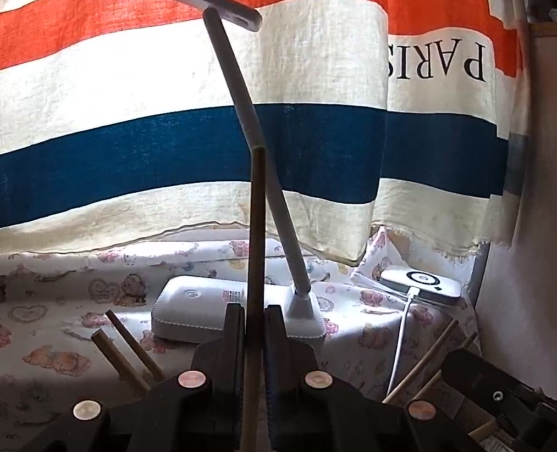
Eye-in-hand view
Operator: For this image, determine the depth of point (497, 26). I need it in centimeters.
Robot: 27.3
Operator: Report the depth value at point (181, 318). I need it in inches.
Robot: 9.0
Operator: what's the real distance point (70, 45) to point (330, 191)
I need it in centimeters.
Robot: 24.0
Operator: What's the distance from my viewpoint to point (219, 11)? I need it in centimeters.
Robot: 20.0
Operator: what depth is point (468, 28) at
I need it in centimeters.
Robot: 21.4
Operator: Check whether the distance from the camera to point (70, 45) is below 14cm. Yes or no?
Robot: no
